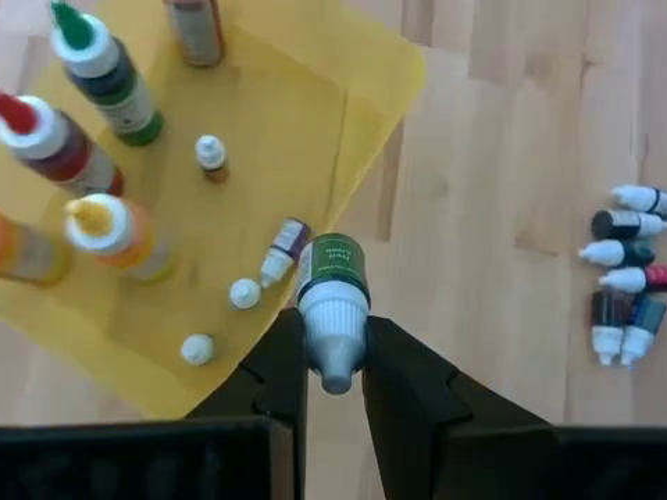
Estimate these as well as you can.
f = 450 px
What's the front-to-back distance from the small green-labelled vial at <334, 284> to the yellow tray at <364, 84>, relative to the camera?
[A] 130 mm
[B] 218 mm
B
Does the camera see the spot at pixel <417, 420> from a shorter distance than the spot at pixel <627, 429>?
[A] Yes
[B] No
B
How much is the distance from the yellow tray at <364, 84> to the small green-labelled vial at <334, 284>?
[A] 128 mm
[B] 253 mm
B
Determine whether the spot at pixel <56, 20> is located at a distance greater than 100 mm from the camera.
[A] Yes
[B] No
A
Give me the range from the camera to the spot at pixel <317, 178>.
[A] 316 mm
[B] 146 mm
A
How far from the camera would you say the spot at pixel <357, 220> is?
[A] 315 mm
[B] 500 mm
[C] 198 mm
A
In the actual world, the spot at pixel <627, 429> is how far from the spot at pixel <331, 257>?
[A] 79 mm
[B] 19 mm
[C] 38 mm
A
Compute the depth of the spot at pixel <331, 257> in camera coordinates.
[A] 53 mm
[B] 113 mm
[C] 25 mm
B
